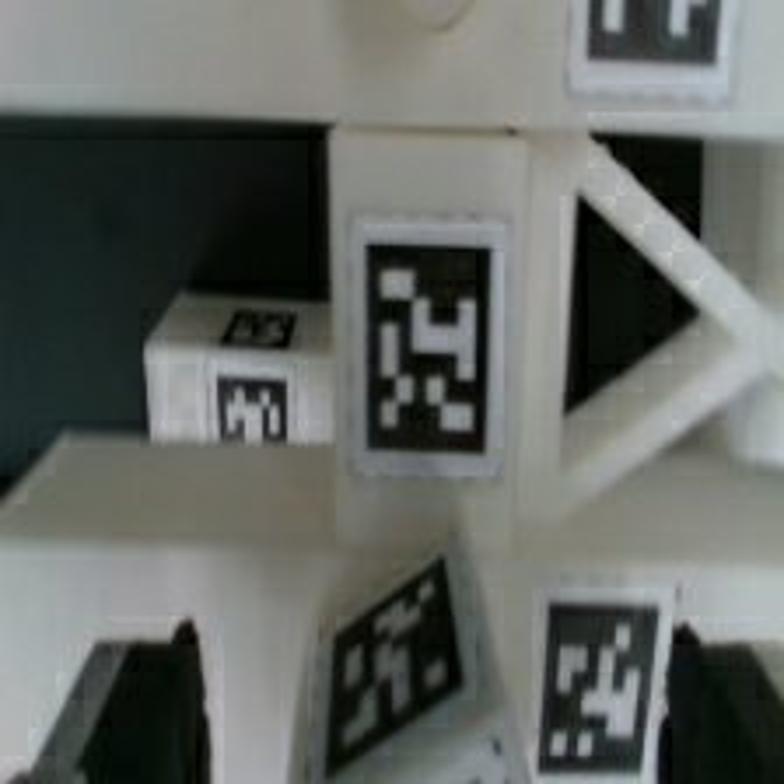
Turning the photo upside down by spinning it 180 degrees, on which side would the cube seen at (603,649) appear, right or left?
left
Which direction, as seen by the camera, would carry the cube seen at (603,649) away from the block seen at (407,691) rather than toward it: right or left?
right
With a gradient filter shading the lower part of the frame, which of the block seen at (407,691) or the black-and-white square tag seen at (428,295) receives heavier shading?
the block
